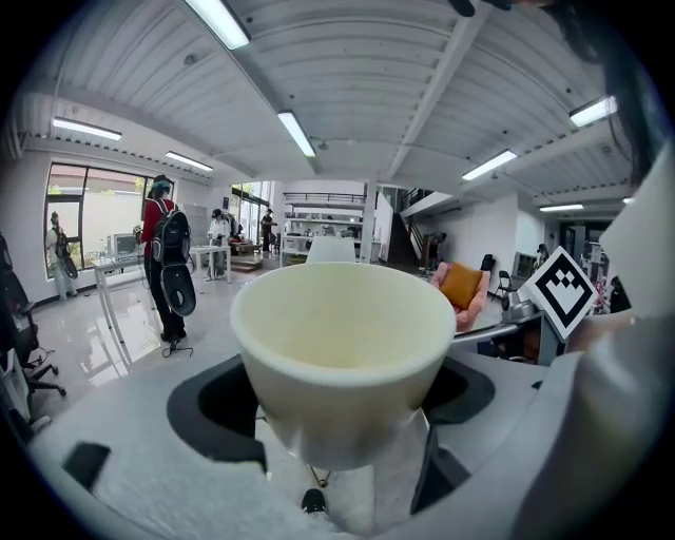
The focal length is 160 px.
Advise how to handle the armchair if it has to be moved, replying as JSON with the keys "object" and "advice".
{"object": "armchair", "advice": "Take the loose cushion off first, then lift the chair by its base with two people rather than dragging it."}
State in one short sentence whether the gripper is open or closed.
The gripper looks open, with its jaws apart on either side of the cup.
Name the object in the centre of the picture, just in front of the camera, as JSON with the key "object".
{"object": "cream cup"}
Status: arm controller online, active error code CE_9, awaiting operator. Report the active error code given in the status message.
Error code CE_9
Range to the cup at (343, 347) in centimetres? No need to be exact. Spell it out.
Thirteen centimetres
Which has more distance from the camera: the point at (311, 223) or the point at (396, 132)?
The point at (311, 223)
